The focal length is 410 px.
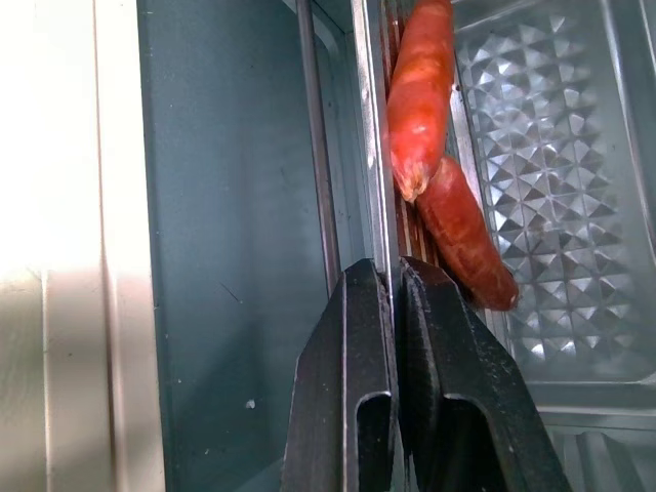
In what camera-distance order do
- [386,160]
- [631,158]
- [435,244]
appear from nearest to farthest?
[386,160]
[435,244]
[631,158]

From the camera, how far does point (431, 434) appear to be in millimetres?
62

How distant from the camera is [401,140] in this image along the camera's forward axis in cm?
9.6

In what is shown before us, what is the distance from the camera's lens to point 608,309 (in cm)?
19.2

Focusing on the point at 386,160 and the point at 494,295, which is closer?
the point at 386,160

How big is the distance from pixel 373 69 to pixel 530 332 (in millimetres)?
162

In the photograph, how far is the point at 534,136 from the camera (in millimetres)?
211

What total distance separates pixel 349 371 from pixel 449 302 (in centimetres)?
2.3

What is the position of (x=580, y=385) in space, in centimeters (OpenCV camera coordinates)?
(12.1, 6.6, 18.8)

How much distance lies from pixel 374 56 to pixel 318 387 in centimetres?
7.7

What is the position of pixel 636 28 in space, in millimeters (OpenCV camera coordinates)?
(142, -98, 182)

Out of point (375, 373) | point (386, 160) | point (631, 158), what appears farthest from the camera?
point (631, 158)

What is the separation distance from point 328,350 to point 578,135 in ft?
0.65

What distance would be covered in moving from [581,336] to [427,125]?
6.02 inches

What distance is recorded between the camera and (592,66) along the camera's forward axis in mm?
199

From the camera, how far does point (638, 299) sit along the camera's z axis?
18.9 cm

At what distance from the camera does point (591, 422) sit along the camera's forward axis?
0.596 feet

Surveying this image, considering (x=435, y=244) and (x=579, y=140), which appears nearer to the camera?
(x=435, y=244)

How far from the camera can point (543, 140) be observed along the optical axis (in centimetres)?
20.9

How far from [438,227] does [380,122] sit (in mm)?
41

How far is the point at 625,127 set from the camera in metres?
0.19

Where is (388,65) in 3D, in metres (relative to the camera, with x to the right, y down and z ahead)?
(0.019, -0.053, 0.119)

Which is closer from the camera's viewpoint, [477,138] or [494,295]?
[494,295]
